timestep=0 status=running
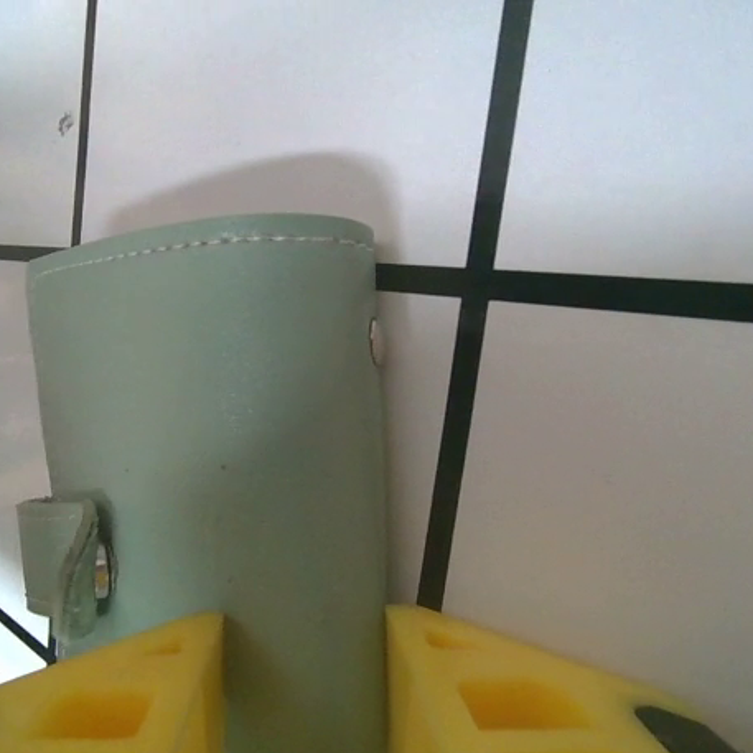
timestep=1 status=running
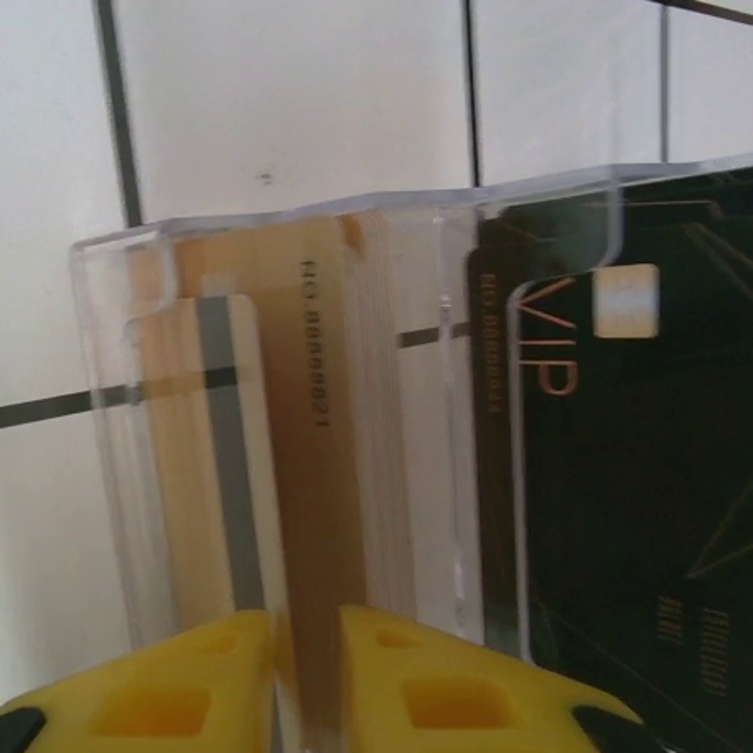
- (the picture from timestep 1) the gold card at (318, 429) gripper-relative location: 2 millimetres to the right; 27 millimetres up; 14 millimetres forward
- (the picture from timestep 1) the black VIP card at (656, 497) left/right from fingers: 54 millimetres to the right
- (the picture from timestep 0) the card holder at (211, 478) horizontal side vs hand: left
